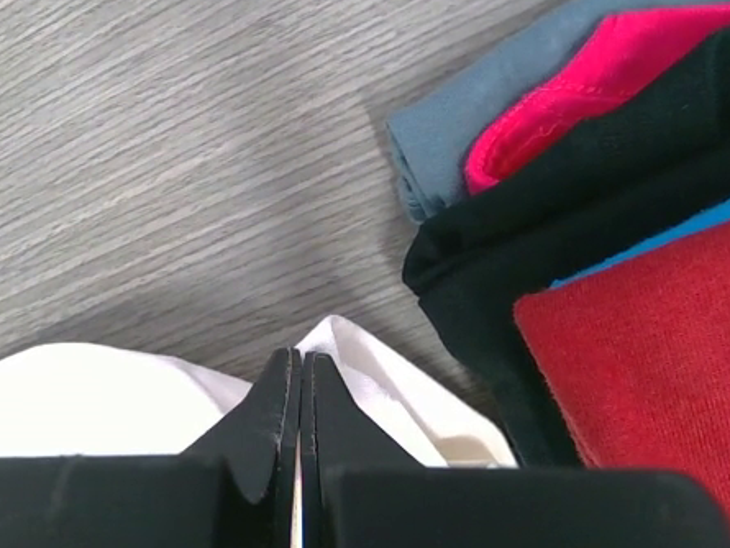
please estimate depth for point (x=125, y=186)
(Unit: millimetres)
That's 194 mm.
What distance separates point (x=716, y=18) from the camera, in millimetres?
Looks like 145 mm.
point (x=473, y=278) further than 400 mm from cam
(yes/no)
no
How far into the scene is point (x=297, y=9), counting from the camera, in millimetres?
180 mm, roughly.
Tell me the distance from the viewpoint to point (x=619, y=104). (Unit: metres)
Close to 0.149 m.
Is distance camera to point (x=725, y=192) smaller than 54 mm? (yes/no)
no
